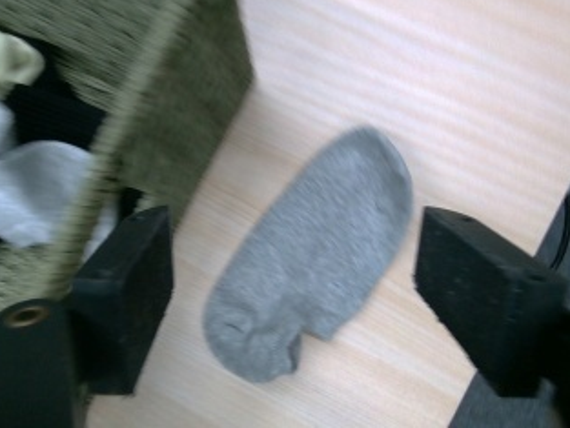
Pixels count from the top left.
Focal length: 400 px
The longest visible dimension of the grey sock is sixteen centimetres.
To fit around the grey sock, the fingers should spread eight centimetres.
